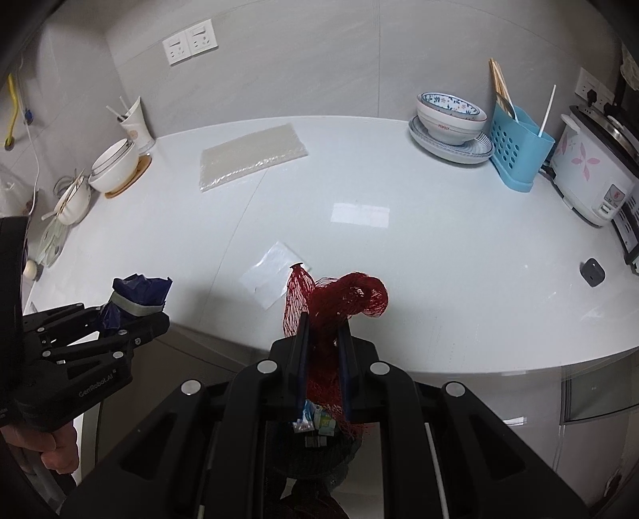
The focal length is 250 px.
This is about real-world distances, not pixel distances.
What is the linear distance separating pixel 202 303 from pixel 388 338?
236 mm

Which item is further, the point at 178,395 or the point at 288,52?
the point at 288,52

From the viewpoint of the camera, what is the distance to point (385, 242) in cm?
32.3

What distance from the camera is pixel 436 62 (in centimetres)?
36.2

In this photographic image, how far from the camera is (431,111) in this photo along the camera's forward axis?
36.6cm

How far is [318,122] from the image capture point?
1.741 ft

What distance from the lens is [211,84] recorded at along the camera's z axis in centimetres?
48.1

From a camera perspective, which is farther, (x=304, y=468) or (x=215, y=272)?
(x=304, y=468)

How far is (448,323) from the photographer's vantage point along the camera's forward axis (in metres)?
0.255

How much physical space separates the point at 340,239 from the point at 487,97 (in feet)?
1.658

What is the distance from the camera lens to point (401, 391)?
0.063 m

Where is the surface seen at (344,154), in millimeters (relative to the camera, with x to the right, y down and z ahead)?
(36, -203, 442)

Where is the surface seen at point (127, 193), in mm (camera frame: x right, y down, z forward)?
(-524, -178, 479)

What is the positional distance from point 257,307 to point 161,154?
1.998 feet

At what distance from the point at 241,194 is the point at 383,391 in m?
0.405

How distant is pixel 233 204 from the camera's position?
391 mm

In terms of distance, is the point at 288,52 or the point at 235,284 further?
the point at 288,52

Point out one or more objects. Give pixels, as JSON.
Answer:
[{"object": "red mesh net bag", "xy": [340, 295]}]
